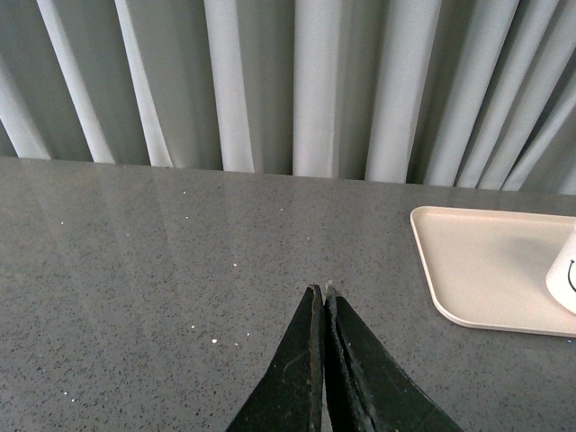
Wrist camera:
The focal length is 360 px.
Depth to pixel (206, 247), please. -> 47.2 cm
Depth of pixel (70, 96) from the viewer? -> 63.3 cm
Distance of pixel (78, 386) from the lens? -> 30.8 cm
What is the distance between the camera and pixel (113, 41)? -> 56.1 cm
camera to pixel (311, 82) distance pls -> 54.1 cm
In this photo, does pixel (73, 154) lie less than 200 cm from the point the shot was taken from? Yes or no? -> yes
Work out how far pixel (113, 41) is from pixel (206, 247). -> 36.9 cm
